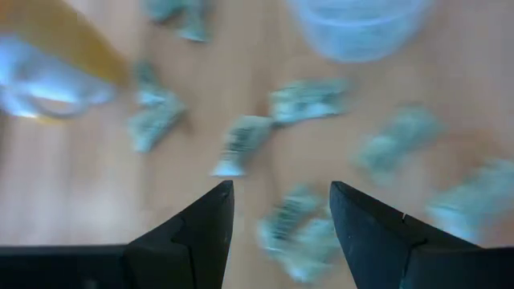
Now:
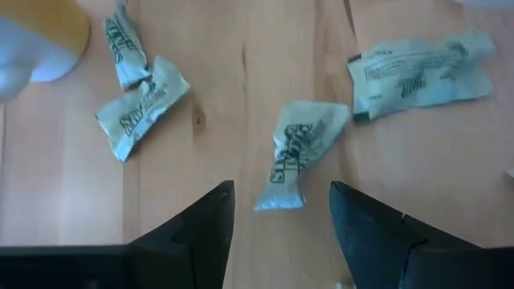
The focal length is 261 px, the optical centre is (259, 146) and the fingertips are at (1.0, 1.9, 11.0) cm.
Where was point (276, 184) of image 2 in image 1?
[226, 161]
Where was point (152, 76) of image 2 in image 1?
[165, 101]
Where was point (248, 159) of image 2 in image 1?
[216, 150]
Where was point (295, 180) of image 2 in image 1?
[237, 159]
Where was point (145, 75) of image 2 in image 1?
[161, 100]
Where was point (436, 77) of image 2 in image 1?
[318, 102]
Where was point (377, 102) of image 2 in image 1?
[286, 115]
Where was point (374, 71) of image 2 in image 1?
[285, 99]
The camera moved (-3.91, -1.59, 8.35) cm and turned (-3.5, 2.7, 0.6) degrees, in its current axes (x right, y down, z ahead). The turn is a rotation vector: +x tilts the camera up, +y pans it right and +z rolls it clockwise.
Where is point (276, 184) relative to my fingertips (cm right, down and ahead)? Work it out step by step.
In image 1: (226, 161)
Lens distortion: small
With the camera's turn undone = (226, 161) rotated by (3.5, -2.7, -0.6) degrees = (214, 145)
Shift in x = 214 - 276 = -62 px
Pixels from centre = 214 - 259 = -45 px
Depth = (focal length * move right - pixels from centre * move ahead) / shift = (261 * (-3.91) - (-45) * 8.35) / (-62) = (-1020.51 - (-375.75)) / (-62) = -644.76 / (-62) = 10.4 cm
Right of the camera = (x - centre x) * depth / focal length = (276 - 259) * 10.4 / 261 = 0.7 cm
Down from the camera = (y - centre y) * depth / focal length = (184 - 146) * 10.4 / 261 = 1.5 cm
Offset = (right, down, depth) - fingertips = (0.7, 1.5, 10.4) - (1.0, 1.9, 11.0) = (-0.3, -0.4, -0.6) cm
Between the fingers? yes
